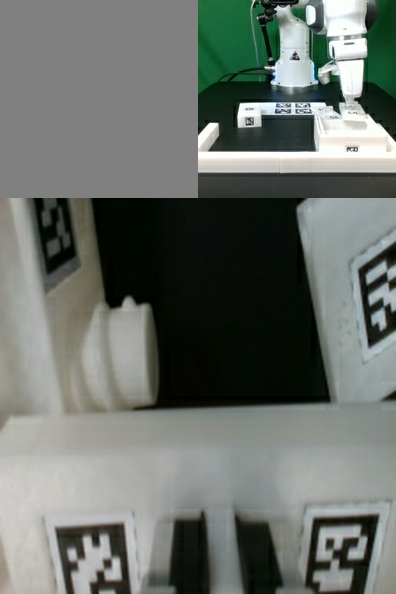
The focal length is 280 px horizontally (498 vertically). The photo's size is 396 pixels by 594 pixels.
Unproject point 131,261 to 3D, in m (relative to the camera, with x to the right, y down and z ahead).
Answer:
(-0.029, -0.032, 0.119)

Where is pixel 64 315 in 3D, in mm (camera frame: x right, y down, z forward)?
(-42, -13, 87)

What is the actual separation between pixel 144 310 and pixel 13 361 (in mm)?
78

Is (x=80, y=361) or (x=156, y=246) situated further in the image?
(x=156, y=246)

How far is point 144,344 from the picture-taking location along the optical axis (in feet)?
0.291

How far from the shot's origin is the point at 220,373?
13.0cm

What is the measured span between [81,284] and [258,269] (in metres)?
0.070

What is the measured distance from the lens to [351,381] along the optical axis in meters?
0.116

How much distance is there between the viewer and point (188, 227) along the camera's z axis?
116mm

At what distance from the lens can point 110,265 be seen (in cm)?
12.0

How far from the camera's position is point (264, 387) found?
131 mm

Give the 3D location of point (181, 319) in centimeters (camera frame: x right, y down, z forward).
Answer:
(-0.9, -1.9, 12.4)

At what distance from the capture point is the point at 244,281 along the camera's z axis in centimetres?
12.0

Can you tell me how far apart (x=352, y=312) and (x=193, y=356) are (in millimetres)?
66

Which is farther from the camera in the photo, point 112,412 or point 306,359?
point 306,359

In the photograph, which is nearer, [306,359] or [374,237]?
[374,237]

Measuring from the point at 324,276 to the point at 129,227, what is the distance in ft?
0.257

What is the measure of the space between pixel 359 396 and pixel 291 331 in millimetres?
32

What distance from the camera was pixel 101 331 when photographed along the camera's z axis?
88mm

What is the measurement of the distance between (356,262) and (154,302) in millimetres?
81

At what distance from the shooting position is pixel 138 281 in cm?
12.1
